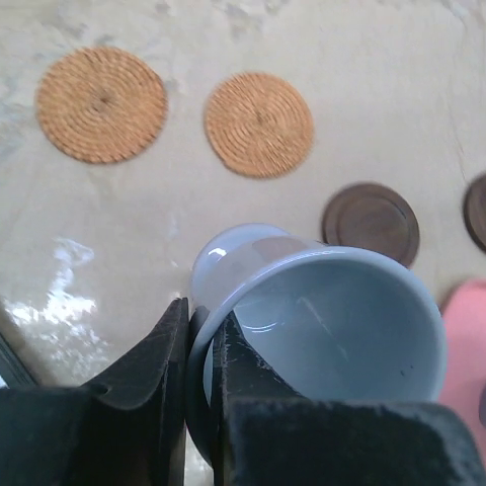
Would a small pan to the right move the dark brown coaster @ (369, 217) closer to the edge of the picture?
no

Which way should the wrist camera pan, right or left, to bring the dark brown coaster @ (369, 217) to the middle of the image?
right

